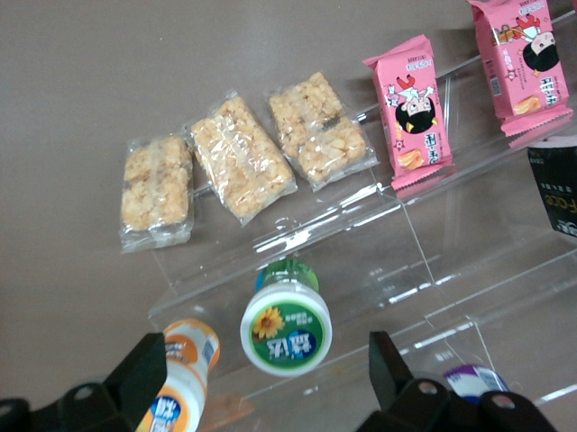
The surface at (16, 362) sits 39.0 cm from the camera.
In this image, the depth of the surface at (349, 24) is roughly 34.7 cm.
The camera's distance to the surface at (483, 131) is greater than its distance to the surface at (158, 345) by 22.6 cm.
The surface at (388, 270) lies at roughly 37.7 cm from the camera.
Going straight from the surface at (158, 345) to the surface at (349, 24) covers 34.2 cm.
